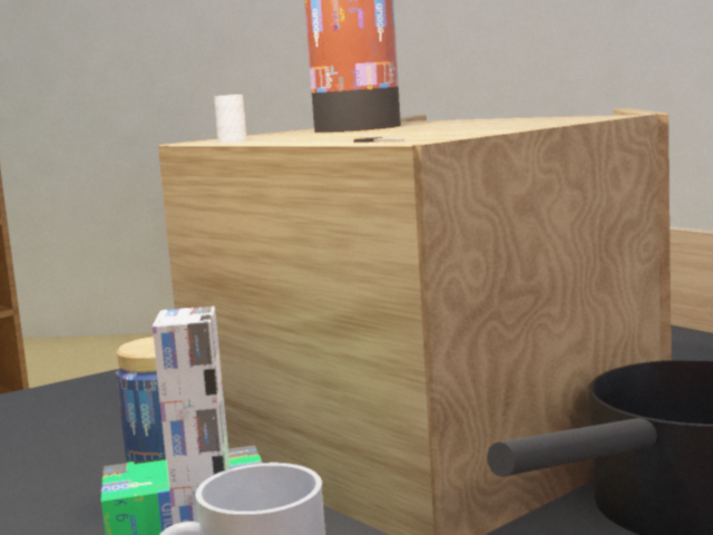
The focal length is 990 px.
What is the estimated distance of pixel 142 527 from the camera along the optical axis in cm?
70.4

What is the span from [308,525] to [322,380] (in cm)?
24.0

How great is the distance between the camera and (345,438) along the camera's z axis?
807 mm

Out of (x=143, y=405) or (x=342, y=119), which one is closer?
(x=143, y=405)

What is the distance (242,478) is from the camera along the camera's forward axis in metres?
0.64

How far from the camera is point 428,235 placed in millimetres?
703

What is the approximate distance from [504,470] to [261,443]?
0.34 metres

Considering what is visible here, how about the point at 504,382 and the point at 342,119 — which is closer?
the point at 504,382

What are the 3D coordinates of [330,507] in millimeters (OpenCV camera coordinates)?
(-22, 204, 840)

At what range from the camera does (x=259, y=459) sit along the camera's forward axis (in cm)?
75.1

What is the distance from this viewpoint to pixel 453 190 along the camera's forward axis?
71.6 centimetres

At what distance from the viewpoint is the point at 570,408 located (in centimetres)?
83.4

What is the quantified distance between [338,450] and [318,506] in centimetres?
22.4

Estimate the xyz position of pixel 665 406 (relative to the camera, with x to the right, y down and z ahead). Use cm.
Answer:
(27.2, 12.2, 88.0)

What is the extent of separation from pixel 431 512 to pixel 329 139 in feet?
1.05

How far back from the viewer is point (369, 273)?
74.9cm

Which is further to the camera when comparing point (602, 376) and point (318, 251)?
point (602, 376)
